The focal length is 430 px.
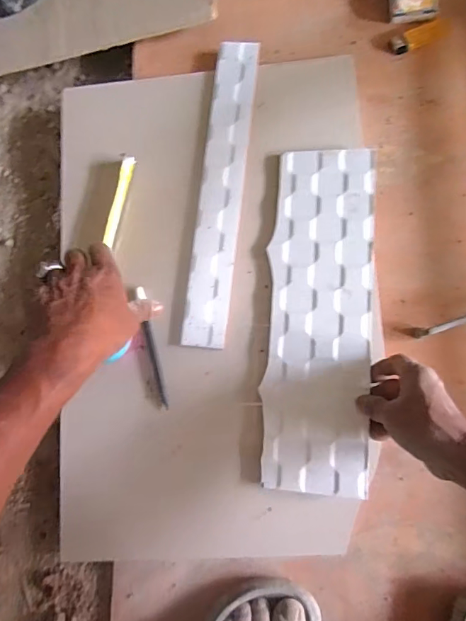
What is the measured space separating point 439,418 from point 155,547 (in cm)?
34.4

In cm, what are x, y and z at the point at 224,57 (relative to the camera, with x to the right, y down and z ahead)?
(-1.1, -32.2, 54.8)

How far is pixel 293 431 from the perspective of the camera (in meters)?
0.481

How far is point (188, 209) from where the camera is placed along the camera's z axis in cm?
54.9

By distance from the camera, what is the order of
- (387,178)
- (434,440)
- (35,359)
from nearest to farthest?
(35,359)
(434,440)
(387,178)

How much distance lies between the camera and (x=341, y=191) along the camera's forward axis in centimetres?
50.6

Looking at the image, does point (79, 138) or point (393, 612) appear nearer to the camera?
point (393, 612)

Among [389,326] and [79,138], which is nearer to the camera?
[389,326]

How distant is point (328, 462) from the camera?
0.468m

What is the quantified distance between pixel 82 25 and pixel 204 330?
44.6 centimetres

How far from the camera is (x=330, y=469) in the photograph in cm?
46.6

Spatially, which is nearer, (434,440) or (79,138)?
(434,440)

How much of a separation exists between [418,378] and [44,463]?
0.445 meters

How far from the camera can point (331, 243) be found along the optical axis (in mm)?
502

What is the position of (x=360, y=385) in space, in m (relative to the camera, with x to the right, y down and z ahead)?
(0.140, 0.082, 0.472)

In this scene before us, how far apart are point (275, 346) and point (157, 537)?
0.256m

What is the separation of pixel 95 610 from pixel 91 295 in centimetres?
37.9

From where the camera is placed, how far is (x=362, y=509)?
0.476 m

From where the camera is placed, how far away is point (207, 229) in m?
0.530

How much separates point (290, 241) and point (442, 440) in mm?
268

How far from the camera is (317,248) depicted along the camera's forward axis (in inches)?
19.91

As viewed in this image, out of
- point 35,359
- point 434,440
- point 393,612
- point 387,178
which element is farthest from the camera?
point 387,178

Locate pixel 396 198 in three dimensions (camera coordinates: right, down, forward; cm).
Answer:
(20.2, -13.8, 52.8)
